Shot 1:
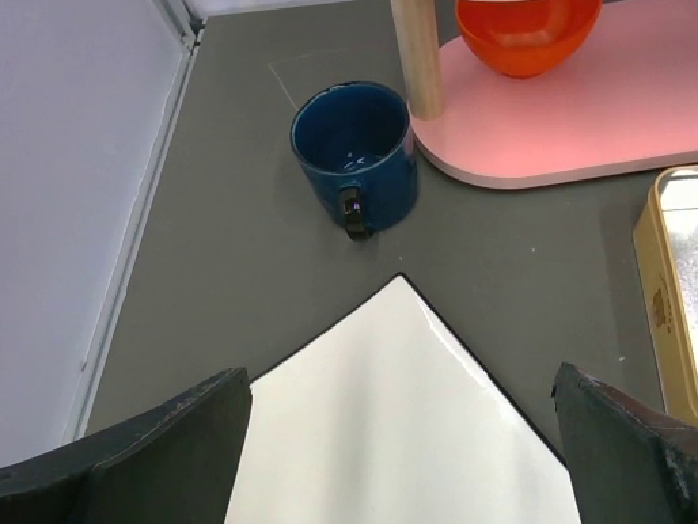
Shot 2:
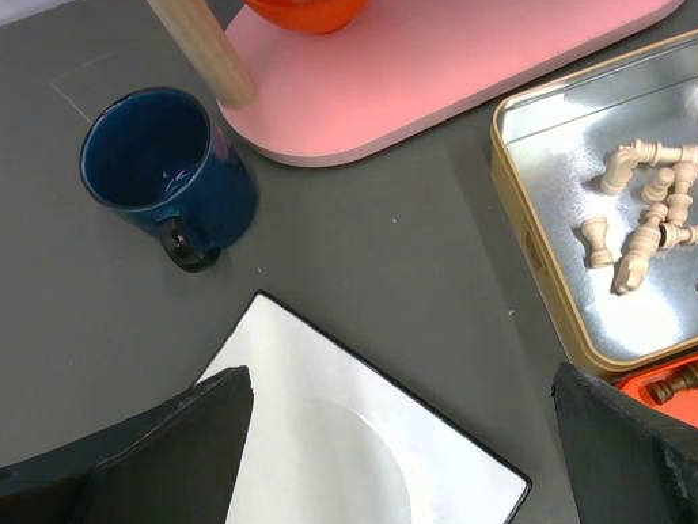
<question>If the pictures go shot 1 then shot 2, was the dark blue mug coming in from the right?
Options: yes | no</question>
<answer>yes</answer>
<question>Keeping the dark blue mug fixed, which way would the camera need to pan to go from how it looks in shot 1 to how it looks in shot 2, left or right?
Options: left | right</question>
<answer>right</answer>
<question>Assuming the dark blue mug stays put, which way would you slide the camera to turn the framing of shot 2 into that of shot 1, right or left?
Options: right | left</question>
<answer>left</answer>
